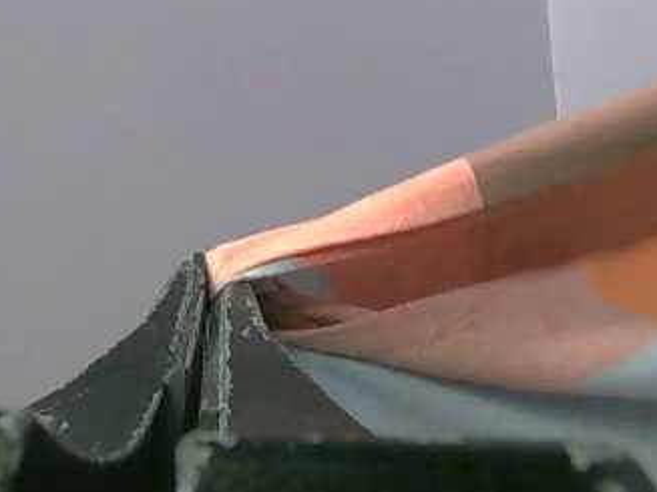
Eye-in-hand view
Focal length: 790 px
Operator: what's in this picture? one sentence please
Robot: a dark, worn-looking gripper is pinching the edge of a piece of peach, orange and pale blue fabric in front of a plain grey background.
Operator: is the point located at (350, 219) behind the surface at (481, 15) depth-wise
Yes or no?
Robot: No
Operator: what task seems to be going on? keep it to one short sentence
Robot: it looks like a piece of cloth is being held or pulled by its edge.
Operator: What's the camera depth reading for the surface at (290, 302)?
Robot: I'd estimate 0.153 metres.
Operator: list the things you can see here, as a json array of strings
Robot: ["dark gripper jaws with worn edges", "peach, orange and pale blue fabric", "plain grey background"]
